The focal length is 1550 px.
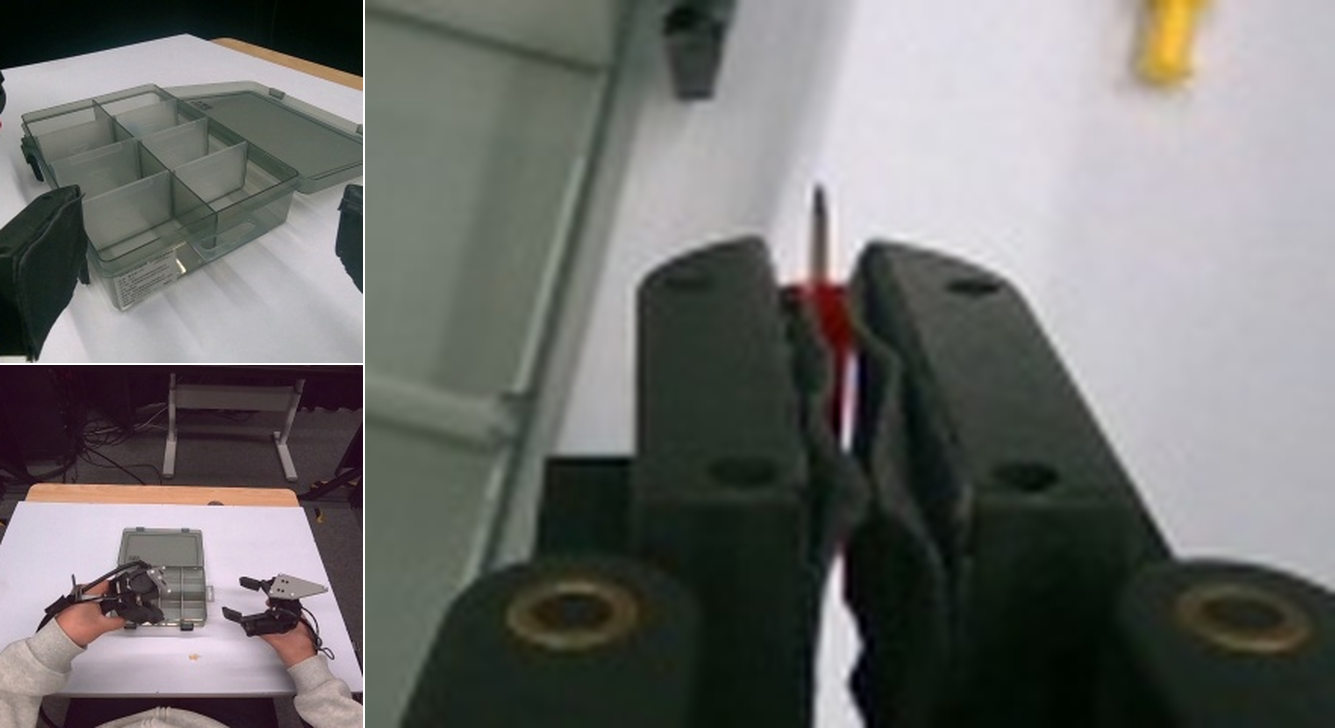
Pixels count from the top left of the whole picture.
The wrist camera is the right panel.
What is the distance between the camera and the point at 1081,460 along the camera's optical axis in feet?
0.275

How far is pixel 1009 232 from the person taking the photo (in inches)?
7.75

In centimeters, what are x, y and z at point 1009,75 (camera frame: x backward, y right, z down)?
(-19.9, 2.0, -3.6)

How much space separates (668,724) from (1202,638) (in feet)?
0.085

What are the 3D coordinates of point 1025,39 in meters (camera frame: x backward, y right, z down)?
(-0.200, 0.021, -0.041)

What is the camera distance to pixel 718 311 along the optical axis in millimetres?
100

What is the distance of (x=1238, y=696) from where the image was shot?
70 millimetres

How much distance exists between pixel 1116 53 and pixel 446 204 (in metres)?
0.086

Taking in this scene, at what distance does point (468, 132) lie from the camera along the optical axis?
186mm

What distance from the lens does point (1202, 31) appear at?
204 millimetres

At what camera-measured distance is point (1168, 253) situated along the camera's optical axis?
0.655ft

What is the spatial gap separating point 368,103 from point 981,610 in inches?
5.18

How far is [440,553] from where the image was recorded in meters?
0.180

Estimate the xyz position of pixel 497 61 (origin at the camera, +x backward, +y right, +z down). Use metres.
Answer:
(-0.188, -0.044, -0.037)

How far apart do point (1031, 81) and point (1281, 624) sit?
13.2 centimetres

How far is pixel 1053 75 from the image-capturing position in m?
0.200
